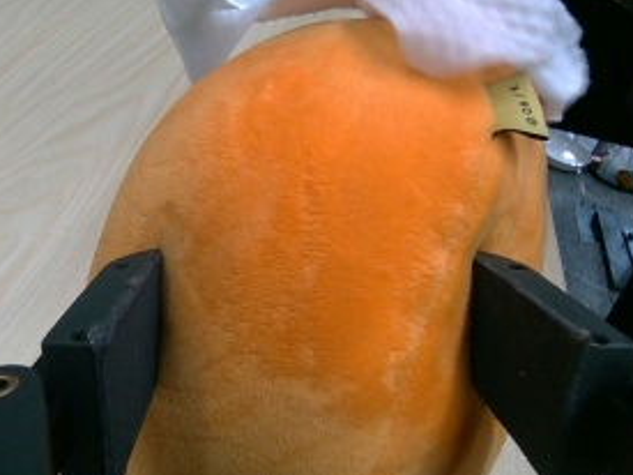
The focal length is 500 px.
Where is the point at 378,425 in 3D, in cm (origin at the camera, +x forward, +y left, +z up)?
(8.0, -1.0, -3.0)

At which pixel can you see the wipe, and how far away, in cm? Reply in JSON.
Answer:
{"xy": [470, 19], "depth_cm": 10.1}

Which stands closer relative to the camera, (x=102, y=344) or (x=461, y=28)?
(x=102, y=344)

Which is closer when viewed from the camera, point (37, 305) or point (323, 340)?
point (323, 340)

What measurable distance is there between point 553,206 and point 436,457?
154.9 cm

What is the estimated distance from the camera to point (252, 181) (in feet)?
0.287

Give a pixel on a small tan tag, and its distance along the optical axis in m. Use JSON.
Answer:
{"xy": [521, 104], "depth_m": 0.100}

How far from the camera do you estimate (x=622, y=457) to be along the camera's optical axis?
0.225 ft

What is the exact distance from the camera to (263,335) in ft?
0.269

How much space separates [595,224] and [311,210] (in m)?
1.570

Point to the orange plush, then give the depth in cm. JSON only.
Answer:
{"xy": [321, 275], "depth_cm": 8.2}

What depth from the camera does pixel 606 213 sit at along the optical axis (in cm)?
148.6

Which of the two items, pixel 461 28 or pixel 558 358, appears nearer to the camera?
pixel 558 358

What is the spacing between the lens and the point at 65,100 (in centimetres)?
26.6

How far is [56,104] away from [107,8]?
0.134 m

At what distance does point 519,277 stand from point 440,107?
33 mm

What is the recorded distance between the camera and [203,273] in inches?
3.44

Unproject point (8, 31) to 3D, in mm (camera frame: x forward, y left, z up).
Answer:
(308, 200, 134)

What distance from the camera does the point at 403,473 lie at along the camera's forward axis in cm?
8.2

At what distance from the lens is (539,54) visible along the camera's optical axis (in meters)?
0.113
